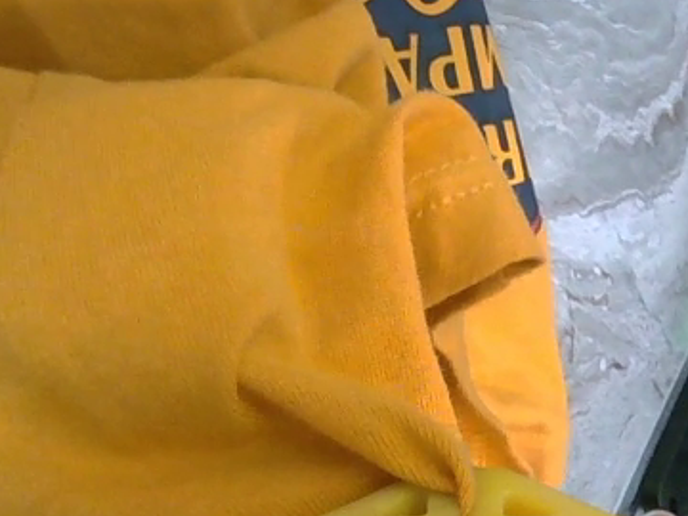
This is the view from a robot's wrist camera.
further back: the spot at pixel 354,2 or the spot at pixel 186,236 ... the spot at pixel 354,2
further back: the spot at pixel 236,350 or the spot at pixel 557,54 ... the spot at pixel 557,54
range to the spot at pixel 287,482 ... 9 cm
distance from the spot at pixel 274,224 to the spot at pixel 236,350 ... 2 cm
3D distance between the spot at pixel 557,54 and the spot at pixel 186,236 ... 25 cm
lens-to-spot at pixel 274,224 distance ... 10 cm
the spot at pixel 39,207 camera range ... 10 cm
